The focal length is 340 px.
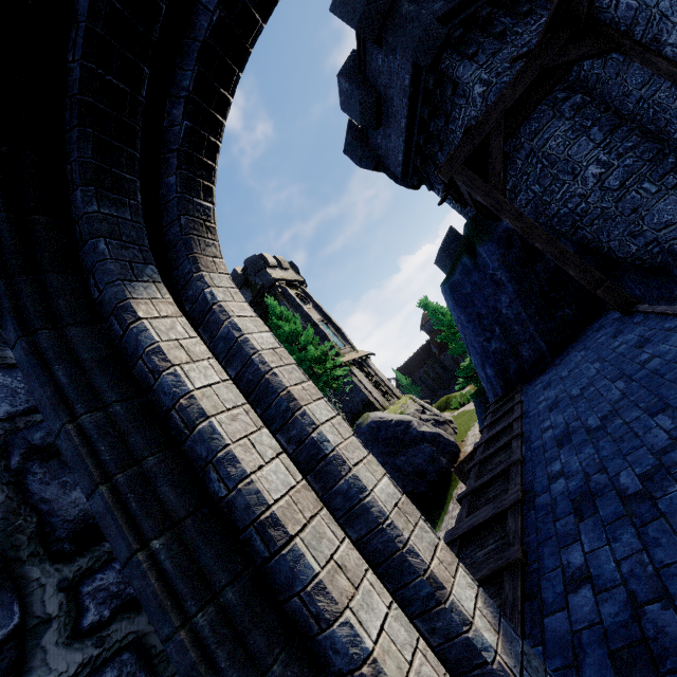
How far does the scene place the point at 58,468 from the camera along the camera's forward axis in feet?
4.00

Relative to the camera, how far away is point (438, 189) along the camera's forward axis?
13305 millimetres

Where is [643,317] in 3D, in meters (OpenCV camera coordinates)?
(5.28, -0.36, 5.86)

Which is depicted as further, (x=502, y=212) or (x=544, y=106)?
(x=544, y=106)

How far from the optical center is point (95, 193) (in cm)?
119

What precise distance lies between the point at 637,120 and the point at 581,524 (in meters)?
9.79

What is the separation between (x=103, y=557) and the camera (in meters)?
1.12

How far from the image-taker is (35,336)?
102 cm

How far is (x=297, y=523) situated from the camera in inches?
37.0

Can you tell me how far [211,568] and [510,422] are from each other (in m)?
6.54

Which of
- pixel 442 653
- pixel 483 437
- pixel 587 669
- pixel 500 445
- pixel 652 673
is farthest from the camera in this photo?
pixel 483 437

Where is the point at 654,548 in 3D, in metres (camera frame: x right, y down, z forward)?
(1.88, 1.25, 2.02)

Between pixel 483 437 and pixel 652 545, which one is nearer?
pixel 652 545

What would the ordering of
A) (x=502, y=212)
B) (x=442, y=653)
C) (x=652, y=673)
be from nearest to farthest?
(x=442, y=653), (x=652, y=673), (x=502, y=212)

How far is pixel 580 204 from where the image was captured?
8.96 m

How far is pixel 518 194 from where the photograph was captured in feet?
33.9

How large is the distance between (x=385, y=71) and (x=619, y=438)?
11937 mm

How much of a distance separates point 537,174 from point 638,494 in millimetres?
9508

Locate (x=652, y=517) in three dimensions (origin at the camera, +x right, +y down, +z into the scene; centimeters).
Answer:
(205, 117, 221)

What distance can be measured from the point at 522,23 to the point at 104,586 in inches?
537

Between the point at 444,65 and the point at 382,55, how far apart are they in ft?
6.92

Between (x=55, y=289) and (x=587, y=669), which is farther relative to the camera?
(x=587, y=669)

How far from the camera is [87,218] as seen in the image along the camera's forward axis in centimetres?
117
